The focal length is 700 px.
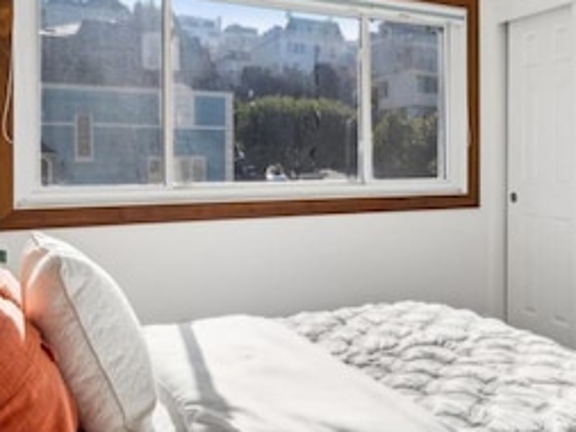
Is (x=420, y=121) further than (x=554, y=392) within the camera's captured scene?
Yes

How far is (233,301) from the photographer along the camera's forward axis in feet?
12.0

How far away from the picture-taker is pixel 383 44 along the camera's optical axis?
4.09m

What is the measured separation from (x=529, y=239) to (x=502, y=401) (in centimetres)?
260

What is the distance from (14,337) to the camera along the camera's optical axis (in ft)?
4.31

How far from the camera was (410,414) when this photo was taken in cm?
150

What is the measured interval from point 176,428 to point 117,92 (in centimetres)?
224

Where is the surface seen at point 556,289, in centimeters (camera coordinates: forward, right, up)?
(380, 153, -42)

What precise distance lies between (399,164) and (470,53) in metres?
0.82

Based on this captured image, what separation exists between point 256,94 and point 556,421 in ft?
8.86

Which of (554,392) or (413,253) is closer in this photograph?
(554,392)

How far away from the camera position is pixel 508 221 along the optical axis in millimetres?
4195

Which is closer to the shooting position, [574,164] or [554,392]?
[554,392]

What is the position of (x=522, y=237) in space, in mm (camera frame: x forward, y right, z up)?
(4073, 1430, -134)

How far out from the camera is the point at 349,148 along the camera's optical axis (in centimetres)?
406

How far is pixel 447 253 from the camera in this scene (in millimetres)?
4148

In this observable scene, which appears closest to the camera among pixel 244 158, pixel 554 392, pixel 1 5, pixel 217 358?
pixel 554 392

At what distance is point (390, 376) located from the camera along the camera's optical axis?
1864 mm

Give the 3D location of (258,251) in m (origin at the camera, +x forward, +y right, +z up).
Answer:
(3.70, -0.13, -0.18)

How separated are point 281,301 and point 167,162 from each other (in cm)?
92

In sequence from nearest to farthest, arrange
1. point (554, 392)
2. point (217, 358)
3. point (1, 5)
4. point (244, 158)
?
point (554, 392)
point (217, 358)
point (1, 5)
point (244, 158)

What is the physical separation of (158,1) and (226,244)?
1.26 m

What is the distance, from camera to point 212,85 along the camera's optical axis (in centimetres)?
372
